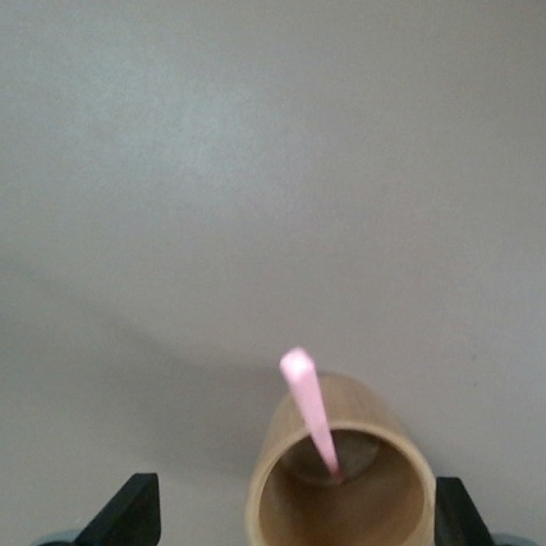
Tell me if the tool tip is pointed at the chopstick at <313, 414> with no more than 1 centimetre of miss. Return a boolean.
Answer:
False
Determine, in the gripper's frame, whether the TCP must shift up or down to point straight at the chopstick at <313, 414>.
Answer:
Up
